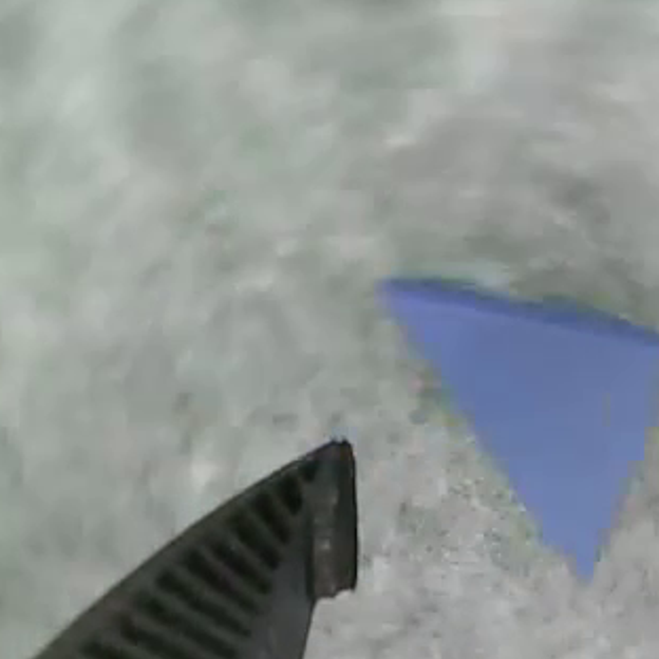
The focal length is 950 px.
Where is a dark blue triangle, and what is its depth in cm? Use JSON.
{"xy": [556, 383], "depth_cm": 16.2}
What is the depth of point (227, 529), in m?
0.11
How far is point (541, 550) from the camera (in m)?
0.17
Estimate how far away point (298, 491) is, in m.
0.12
